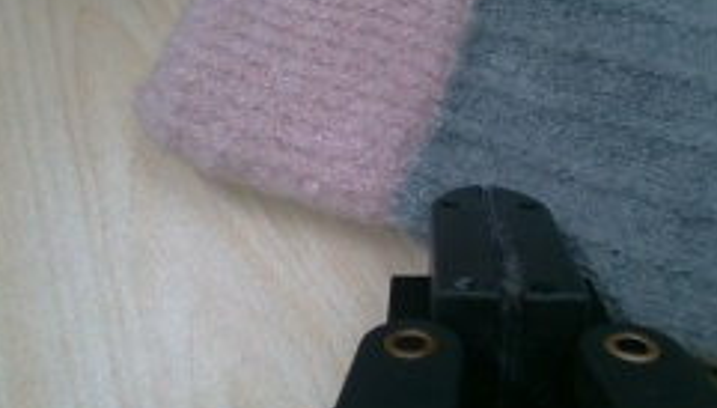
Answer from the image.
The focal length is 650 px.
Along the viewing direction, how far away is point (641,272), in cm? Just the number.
8.6
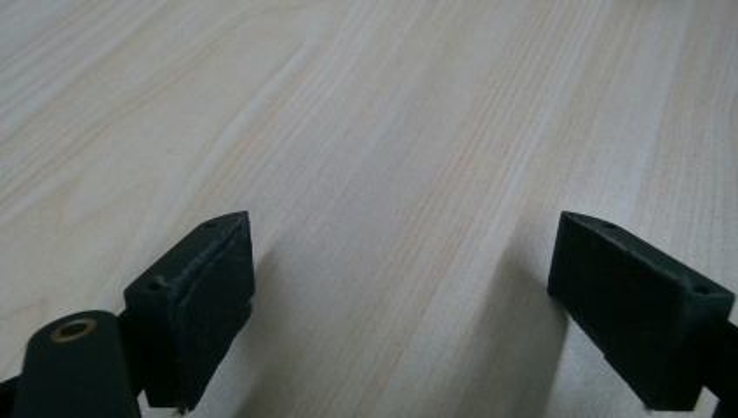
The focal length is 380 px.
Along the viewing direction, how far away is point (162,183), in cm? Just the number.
11.6
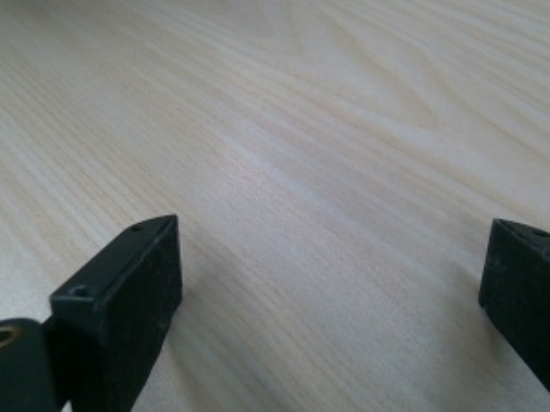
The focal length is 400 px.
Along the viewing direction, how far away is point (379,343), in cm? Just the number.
9.6
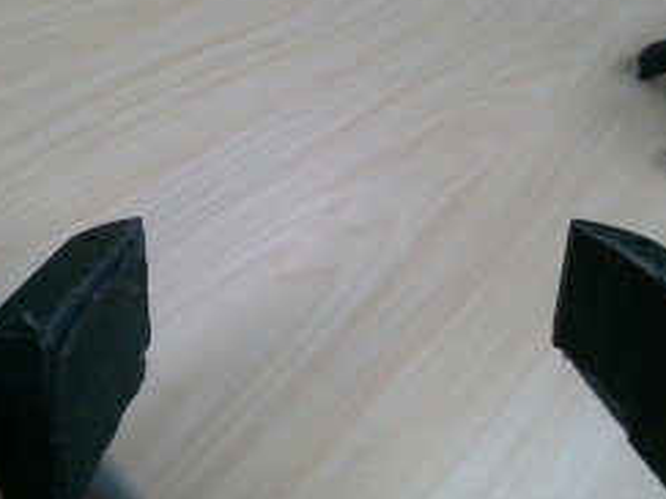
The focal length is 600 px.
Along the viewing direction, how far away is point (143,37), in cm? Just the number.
29.4
